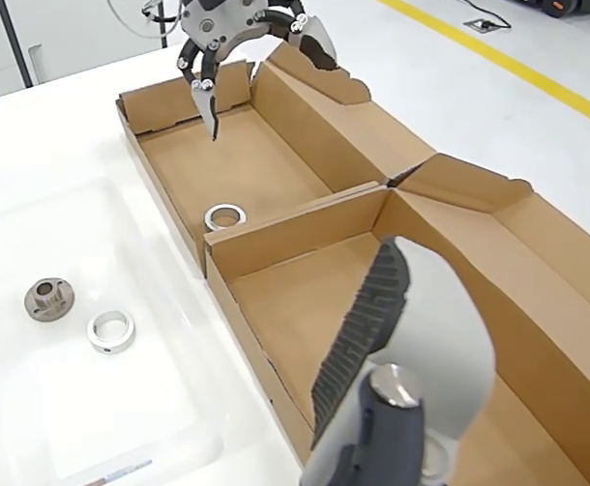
Query: Pixel (256, 271) is how far from the camera? Report lengths in m. Return JSON.
Result: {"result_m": 0.531}
Query: Are the camera and pixel (386, 428) separated by more than 0.2 m? Return JSON.
Result: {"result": false}
Query: What's the depth of pixel (43, 275) in this frame? Report lengths in m. Return JSON.
Result: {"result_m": 0.490}
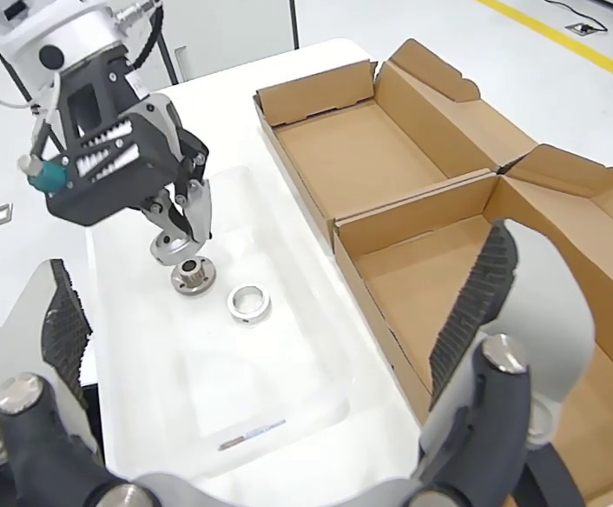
Query: Pixel (550, 329) is how far from the camera? Report lengths in m. Return JSON.
Result: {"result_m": 0.080}
Query: Are the camera and pixel (526, 326) separated by more than 0.04 m? Return JSON.
Result: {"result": true}
Query: What's the depth of the flanged hub at pixel (194, 276) in this frame? Report lengths in m. Return JSON.
Result: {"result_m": 0.502}
